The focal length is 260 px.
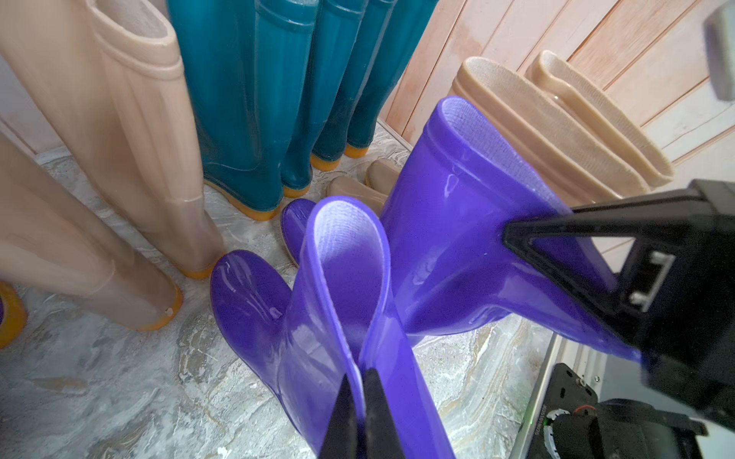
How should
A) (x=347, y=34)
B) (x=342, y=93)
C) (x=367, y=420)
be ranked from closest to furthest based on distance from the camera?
1. (x=367, y=420)
2. (x=347, y=34)
3. (x=342, y=93)

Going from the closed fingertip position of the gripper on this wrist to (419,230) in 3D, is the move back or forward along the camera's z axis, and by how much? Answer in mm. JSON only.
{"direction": "forward", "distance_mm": 80}

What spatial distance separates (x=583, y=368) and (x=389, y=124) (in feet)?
1.900

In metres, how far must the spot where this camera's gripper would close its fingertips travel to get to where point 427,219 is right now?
0.104

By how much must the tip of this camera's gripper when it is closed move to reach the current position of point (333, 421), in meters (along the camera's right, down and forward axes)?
(-0.008, -0.003, -0.026)

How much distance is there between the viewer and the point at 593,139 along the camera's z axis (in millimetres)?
197

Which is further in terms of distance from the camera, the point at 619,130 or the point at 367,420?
the point at 619,130

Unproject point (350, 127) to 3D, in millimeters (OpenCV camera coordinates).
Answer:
(-17, -168, 431)

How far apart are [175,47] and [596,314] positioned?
0.844 feet

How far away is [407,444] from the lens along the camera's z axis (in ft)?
0.291

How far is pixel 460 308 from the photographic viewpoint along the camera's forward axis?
0.200m

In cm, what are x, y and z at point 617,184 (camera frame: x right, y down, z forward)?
(19.1, -3.5, 19.1)

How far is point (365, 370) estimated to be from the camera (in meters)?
0.089

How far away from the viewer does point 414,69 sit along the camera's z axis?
0.522 m

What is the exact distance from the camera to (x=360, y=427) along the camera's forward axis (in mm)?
71

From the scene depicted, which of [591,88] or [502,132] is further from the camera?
[591,88]

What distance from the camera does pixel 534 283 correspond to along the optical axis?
0.165m

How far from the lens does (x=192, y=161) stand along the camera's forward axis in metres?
0.188

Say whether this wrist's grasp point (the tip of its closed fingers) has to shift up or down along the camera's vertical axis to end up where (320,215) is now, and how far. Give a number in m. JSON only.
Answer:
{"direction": "up", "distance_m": 0.059}

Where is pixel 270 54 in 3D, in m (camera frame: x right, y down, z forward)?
(-0.068, -0.126, 0.192)

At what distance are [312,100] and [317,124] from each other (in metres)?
0.031

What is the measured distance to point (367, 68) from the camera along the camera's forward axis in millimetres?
291

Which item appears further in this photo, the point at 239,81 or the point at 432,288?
the point at 239,81

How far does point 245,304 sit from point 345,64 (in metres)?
0.250

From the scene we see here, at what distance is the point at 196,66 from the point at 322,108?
11.9 cm

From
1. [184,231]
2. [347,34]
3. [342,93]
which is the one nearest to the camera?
[347,34]

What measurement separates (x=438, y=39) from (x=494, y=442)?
60.3 centimetres
